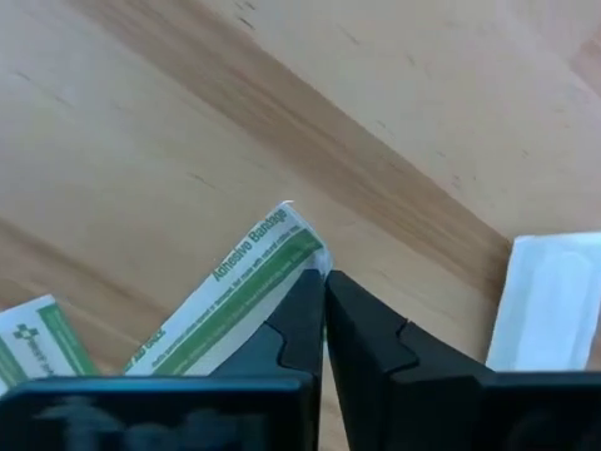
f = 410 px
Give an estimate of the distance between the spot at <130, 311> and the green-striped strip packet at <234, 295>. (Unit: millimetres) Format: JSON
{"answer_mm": 30}
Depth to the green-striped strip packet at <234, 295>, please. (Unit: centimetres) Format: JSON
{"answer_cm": 11.6}
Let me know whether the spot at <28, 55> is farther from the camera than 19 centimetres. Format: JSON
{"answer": false}
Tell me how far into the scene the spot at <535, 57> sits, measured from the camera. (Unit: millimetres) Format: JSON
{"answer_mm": 104}
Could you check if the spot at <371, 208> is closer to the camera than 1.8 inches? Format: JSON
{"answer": false}
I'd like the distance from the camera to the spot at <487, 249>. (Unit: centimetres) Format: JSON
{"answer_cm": 11.8}
